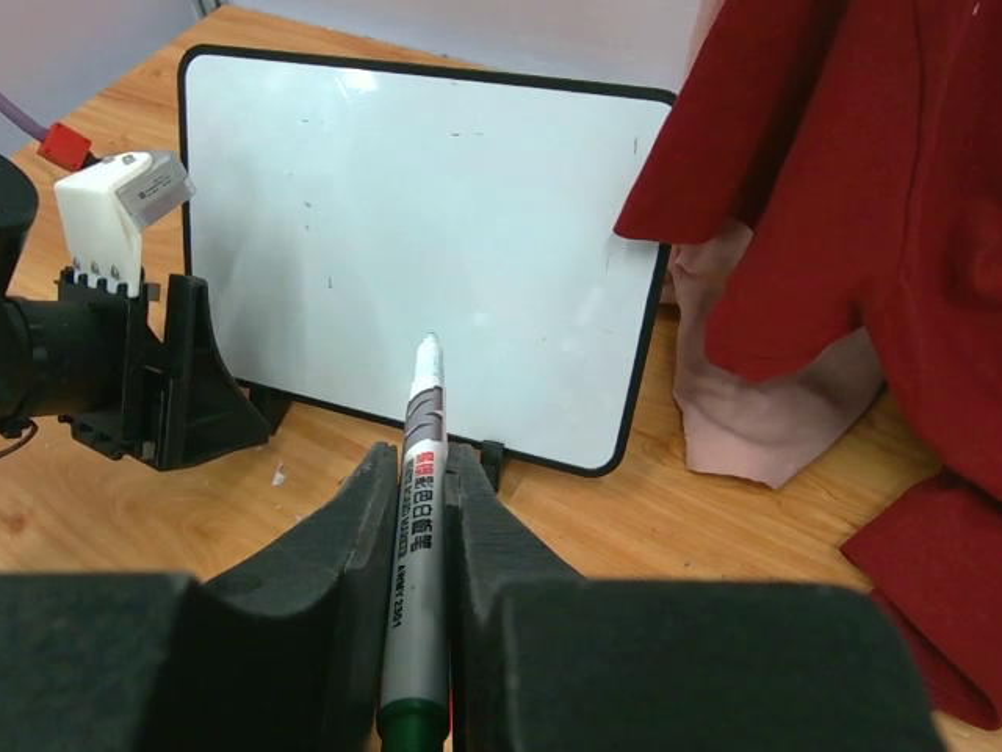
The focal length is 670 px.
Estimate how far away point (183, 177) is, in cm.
34.4
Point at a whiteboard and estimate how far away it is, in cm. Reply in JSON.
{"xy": [401, 215], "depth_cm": 37.9}
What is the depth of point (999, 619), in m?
0.33
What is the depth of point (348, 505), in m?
0.10
